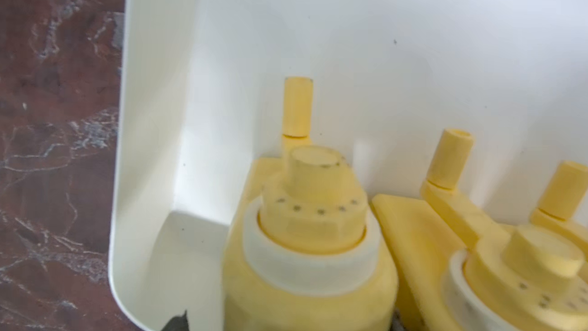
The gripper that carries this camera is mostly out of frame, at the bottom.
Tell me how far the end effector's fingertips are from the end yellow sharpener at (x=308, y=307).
My estimate: 37 millimeters.
